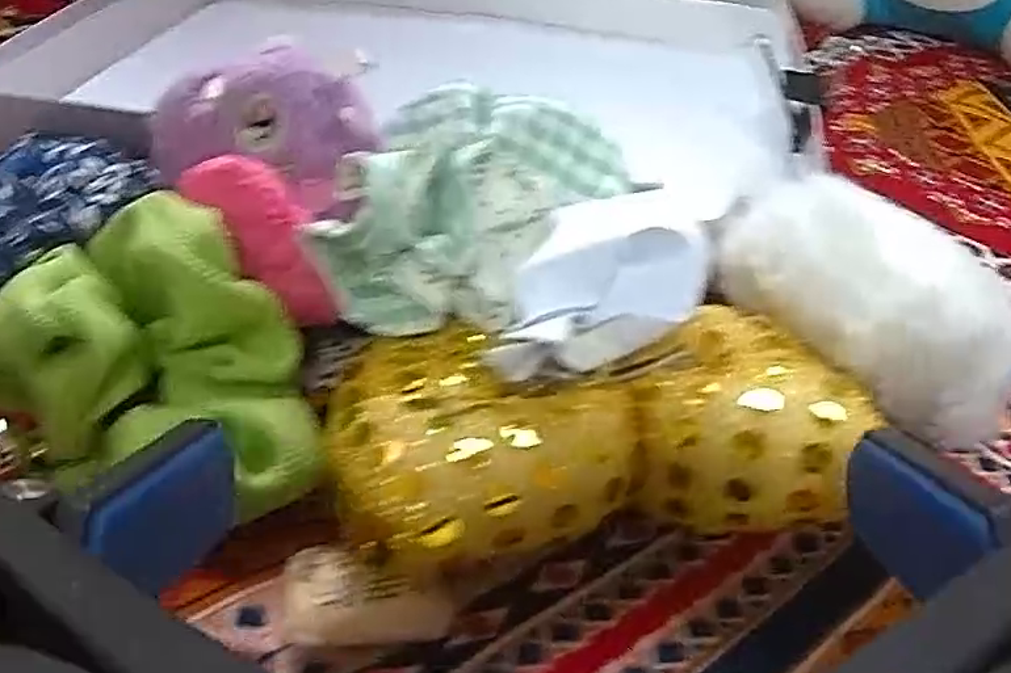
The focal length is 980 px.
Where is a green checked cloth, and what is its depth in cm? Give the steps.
Location: (468, 173)
Edge pixels: (384, 143), (519, 267)
Span in pixels = sqrt((519 - 384)**2 + (267 - 143)**2) = 183 px
Real span ~ 3.8 cm
Distance = focal length * real span / span in pixels = 980 * 3.8 / 183 = 20.3 cm
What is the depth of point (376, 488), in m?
0.157
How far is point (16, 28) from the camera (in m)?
0.442
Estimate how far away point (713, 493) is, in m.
0.174
